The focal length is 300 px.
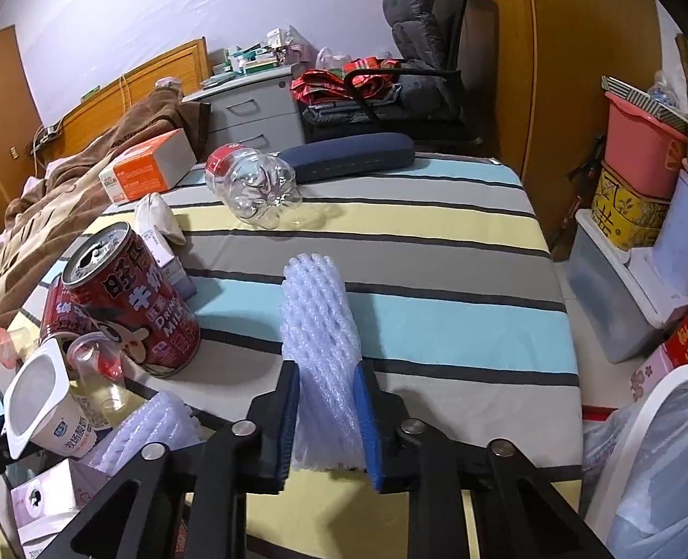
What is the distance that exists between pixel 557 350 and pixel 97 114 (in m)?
1.972

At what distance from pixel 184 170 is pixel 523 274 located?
43.3 centimetres

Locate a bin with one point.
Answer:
(660, 461)

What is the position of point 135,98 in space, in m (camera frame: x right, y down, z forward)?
(-1.010, -0.938, 1.021)

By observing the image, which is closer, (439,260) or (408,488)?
(408,488)

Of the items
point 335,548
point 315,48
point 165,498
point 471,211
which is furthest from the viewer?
point 315,48

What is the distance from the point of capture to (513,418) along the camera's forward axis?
0.115 m

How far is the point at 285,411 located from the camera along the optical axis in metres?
0.082

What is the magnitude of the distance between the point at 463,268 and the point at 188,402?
0.614 feet

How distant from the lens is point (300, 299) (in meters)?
0.150

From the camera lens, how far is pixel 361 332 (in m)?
0.162

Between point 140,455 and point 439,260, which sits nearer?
point 140,455

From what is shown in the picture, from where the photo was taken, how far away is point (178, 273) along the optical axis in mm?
180

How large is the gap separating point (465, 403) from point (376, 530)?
0.072 meters

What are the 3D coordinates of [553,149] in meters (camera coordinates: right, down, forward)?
(0.549, -0.342, 0.583)

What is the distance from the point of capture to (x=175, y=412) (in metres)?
0.106

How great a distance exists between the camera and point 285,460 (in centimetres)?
6.8

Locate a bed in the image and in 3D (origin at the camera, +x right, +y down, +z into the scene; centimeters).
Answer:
(427, 267), at (5.5, -0.8, 19.2)

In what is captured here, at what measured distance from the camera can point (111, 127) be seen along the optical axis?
3.600 feet

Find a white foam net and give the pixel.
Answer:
(318, 344)
